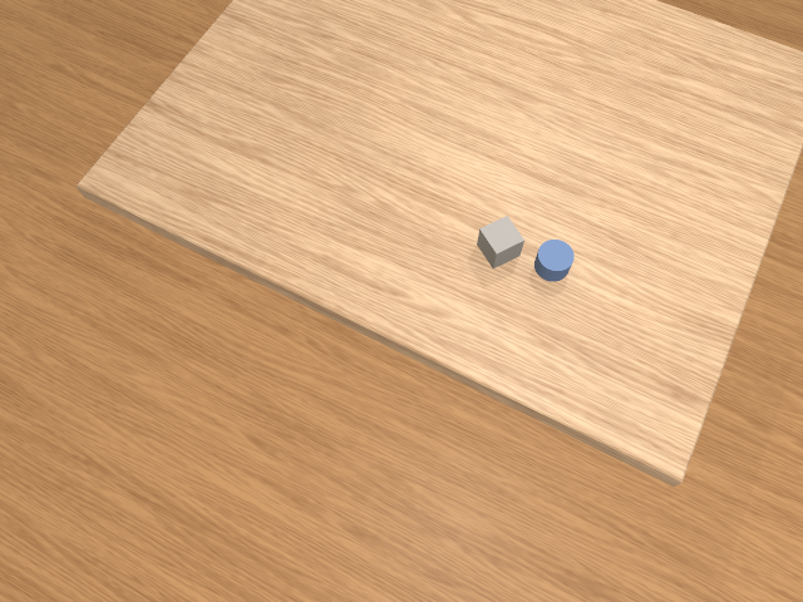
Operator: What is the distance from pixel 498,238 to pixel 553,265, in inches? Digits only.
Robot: 2.8
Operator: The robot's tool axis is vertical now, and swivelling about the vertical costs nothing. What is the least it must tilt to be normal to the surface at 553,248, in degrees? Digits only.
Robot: 0
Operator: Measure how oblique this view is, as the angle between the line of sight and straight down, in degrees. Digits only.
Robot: 25
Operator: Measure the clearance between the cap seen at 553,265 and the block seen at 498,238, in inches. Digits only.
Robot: 0.7
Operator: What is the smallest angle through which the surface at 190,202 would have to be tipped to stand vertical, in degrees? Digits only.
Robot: 90
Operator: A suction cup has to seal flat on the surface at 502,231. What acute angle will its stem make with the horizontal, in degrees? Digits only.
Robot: 90
